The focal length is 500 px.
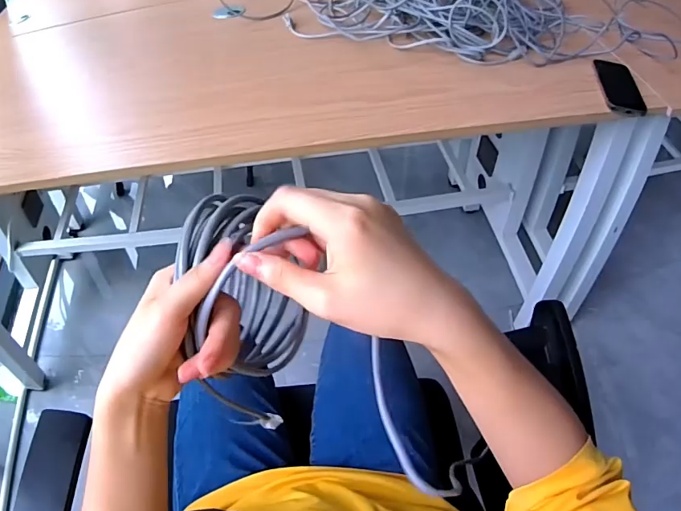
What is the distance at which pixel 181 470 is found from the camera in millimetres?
569

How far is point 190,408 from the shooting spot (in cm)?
61.4

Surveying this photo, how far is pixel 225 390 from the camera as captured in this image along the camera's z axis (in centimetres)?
62.9

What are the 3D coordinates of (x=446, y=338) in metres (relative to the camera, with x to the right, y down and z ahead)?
(0.057, 0.044, 0.258)

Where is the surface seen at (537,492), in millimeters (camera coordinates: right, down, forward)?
(141, 163, 294)

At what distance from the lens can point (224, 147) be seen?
2.031ft

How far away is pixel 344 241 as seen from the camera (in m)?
0.247

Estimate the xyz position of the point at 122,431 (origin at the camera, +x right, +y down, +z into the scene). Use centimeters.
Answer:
(-13.4, 11.9, 28.5)

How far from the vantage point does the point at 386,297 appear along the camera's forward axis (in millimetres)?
250

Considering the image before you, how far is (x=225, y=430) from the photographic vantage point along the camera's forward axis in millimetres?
587

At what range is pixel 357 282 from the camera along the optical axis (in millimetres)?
247

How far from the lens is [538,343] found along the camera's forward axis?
0.611 metres

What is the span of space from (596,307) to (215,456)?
1188 millimetres

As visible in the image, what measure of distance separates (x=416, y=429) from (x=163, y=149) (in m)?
0.490

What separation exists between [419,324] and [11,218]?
1.125 meters
